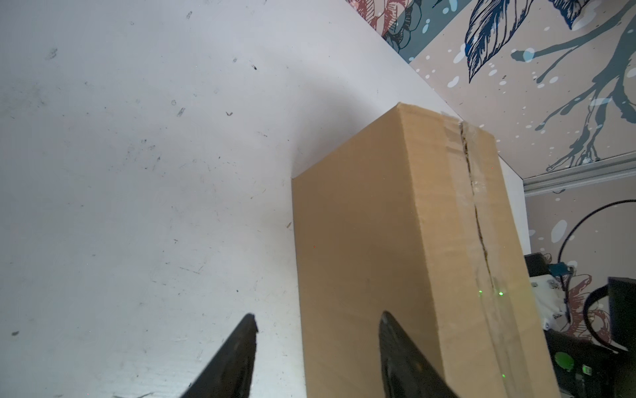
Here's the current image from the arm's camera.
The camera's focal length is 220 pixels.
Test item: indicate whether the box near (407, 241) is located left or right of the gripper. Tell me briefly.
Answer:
Confirmed: right.
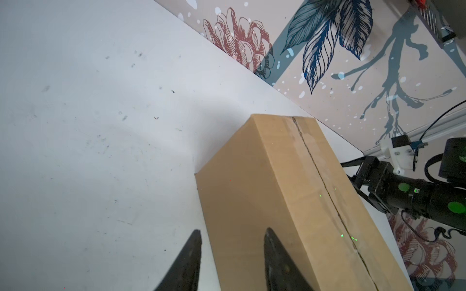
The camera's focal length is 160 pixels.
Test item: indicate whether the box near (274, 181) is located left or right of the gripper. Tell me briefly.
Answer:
Confirmed: right.
